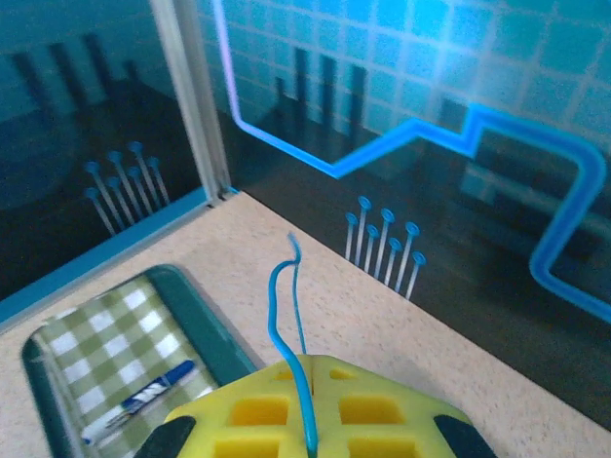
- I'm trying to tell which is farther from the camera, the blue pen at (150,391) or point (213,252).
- point (213,252)
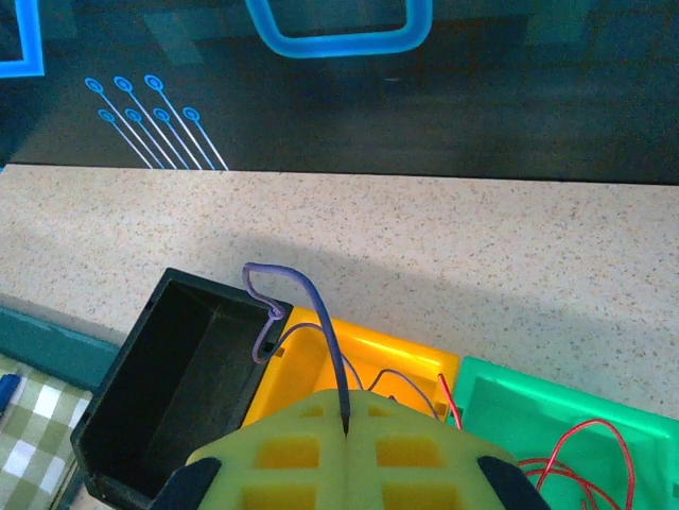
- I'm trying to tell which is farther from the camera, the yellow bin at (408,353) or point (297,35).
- point (297,35)
